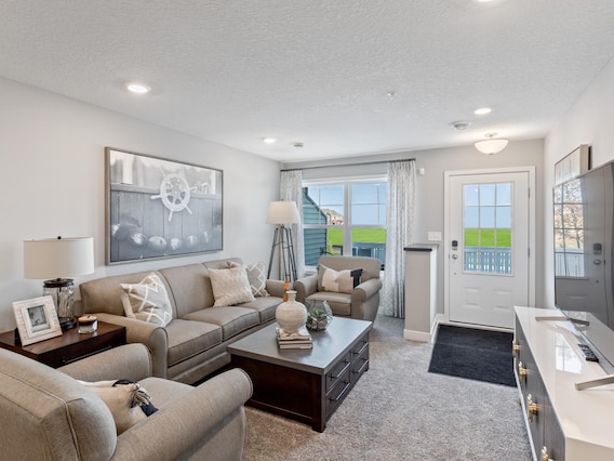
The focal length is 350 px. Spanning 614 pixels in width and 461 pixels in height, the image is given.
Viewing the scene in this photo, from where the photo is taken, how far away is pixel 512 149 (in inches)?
177

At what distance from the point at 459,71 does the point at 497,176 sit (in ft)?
8.48

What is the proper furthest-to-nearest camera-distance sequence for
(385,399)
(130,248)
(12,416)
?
(130,248) > (385,399) > (12,416)

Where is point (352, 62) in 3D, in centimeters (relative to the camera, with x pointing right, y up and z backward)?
(29, 106, -223)

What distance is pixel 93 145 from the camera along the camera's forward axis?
2996mm

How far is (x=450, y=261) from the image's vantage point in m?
4.79

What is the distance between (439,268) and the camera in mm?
4855

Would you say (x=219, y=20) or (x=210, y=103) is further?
(x=210, y=103)

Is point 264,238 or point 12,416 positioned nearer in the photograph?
point 12,416

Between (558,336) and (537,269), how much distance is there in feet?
8.47

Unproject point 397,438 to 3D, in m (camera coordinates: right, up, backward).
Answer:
(0.57, -1.31, -2.24)

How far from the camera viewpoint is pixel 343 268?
496 cm

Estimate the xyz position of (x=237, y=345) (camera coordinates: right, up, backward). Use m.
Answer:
(-0.52, -0.86, -2.61)

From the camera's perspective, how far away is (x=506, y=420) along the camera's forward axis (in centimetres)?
246

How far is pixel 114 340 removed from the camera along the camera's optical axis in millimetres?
2377

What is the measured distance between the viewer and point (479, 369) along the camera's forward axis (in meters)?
3.31

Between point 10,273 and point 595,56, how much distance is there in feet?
13.4

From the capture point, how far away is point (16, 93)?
2.44m

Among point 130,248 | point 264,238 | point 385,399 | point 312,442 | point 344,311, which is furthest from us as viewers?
point 264,238

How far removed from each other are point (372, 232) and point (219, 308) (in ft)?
9.26

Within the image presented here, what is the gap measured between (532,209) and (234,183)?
377 centimetres

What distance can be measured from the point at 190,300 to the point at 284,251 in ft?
7.77
